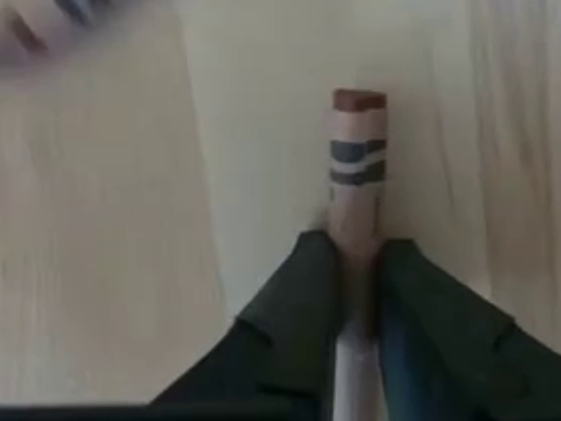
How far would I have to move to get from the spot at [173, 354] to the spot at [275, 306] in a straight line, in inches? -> Approx. 1.1 in
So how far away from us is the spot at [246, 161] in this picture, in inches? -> Approx. 3.6 in
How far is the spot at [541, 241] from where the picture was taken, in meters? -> Approx. 0.095 m
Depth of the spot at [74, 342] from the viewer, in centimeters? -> Approx. 10.1 cm
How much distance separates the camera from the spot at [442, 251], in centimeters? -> Approx. 9.5 cm
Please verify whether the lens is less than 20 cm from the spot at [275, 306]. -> Yes
